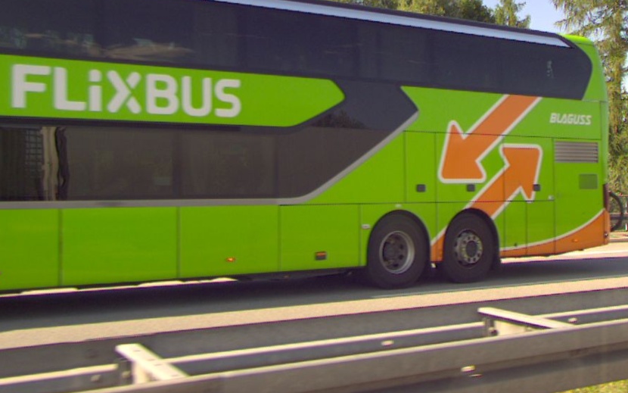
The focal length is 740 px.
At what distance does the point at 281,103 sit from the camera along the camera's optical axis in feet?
32.5

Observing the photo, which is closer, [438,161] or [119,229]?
[119,229]

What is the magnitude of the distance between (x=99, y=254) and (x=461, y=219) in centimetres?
543

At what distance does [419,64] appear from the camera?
36.3 ft

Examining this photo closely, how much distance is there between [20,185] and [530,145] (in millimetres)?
7750

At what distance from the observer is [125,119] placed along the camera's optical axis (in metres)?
8.98

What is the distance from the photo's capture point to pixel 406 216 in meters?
10.8

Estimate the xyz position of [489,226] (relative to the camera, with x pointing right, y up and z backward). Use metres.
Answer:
(2.80, -0.46, -11.73)

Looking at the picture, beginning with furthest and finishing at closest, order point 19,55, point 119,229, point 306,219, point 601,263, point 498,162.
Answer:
point 601,263
point 498,162
point 306,219
point 119,229
point 19,55

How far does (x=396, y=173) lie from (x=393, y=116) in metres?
0.79

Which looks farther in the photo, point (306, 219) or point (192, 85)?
point (306, 219)

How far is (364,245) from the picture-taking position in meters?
10.5

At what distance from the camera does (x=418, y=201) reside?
10960 millimetres

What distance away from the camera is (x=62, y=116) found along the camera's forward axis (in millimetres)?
8587

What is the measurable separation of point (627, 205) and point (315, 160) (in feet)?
21.0

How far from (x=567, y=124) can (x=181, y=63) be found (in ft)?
22.3

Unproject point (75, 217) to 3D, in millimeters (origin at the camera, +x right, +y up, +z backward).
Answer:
(-2712, -226, -8632)

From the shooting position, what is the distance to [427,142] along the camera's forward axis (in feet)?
36.1

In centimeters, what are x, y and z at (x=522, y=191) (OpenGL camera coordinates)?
(337, 9, -1194)

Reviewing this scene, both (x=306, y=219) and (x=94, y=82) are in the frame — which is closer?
(x=94, y=82)

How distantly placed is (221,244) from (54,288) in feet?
6.65

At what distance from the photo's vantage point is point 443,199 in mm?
11165

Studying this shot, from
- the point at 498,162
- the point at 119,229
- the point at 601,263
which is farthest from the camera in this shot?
the point at 601,263
